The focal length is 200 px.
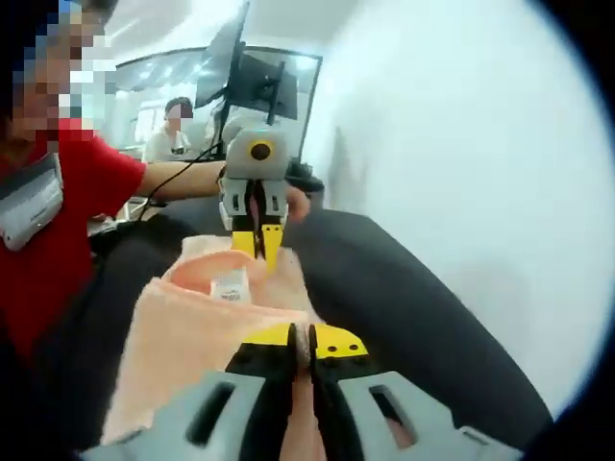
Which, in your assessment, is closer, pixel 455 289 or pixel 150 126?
pixel 455 289

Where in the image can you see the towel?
[192,331]

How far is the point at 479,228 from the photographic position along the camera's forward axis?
1.003 ft

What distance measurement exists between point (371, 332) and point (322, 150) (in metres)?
1.525

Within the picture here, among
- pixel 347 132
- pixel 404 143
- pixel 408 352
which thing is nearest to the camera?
pixel 408 352

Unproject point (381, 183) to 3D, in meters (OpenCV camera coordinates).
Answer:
(0.283, -0.174, 0.710)

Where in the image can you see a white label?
(229, 284)

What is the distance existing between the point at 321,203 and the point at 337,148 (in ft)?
1.320

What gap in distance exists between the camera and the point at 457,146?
358 mm

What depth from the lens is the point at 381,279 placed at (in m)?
0.361

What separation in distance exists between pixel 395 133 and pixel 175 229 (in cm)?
73.9

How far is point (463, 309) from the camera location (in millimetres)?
293

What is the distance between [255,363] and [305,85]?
2687 millimetres

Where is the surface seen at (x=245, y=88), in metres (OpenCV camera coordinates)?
(-0.311, -0.721, 0.814)

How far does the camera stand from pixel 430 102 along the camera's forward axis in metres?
0.428

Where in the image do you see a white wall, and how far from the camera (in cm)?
(452, 125), 36.4 cm

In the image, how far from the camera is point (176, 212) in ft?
1.472

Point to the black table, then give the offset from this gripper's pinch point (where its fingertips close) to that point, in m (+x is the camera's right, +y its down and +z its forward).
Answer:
(404, 287), offset (0.177, 0.056, 0.221)

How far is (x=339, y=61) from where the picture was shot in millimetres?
1254

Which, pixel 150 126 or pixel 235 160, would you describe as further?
pixel 150 126

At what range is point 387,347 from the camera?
8.26 inches
